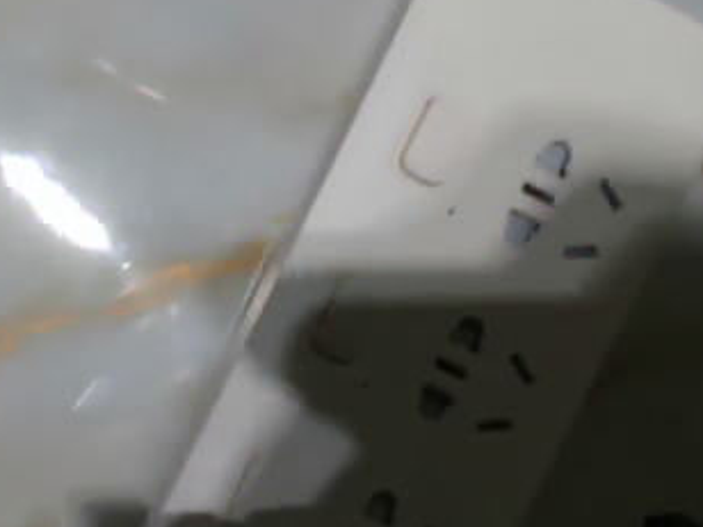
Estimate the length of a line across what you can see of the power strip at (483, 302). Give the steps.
True size ≈ 7.2 cm
Edge pixels: (307, 216), (600, 360)
Size in pixels = √((600 - 307)² + (360 - 216)²) = 326 px
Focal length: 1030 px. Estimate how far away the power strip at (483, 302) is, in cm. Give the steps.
Distance from the camera = focal length × true size / size in pixels = 1030 × 7.2 / 326 = 22.7 cm
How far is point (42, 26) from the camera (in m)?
0.24
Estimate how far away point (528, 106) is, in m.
0.22
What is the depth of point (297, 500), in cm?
22.5
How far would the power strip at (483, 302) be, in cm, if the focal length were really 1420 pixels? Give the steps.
Distance from the camera = focal length × true size / size in pixels = 1420 × 7.2 / 326 = 31.4 cm
